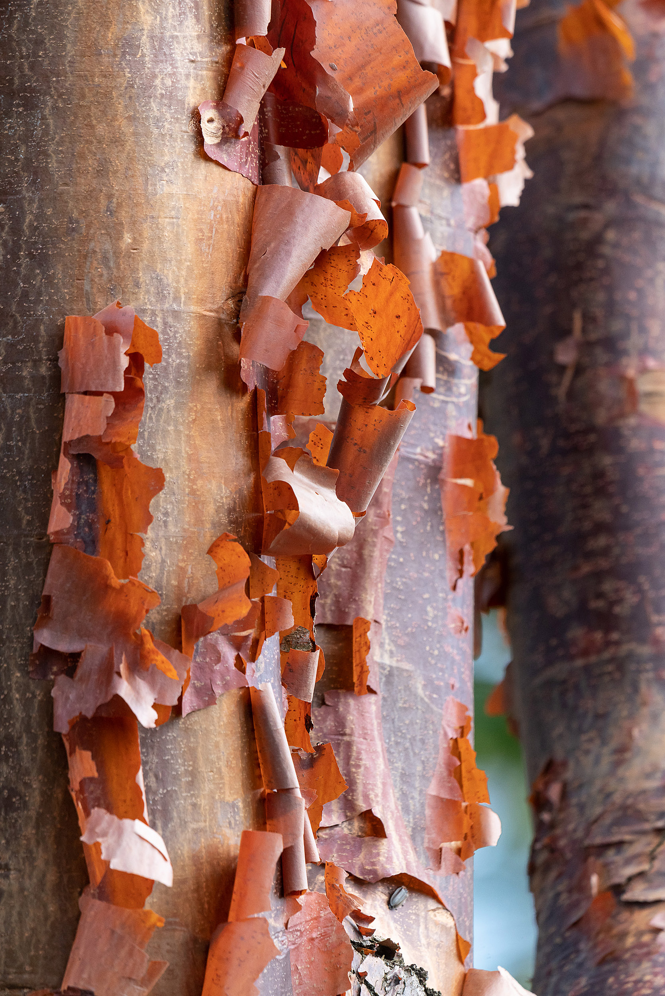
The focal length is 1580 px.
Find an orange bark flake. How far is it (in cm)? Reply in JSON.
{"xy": [126, 511], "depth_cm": 48.7}
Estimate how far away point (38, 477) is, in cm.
48.8
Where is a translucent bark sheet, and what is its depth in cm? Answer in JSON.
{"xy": [282, 266], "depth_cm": 51.3}
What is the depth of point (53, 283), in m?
0.494
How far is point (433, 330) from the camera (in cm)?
67.2
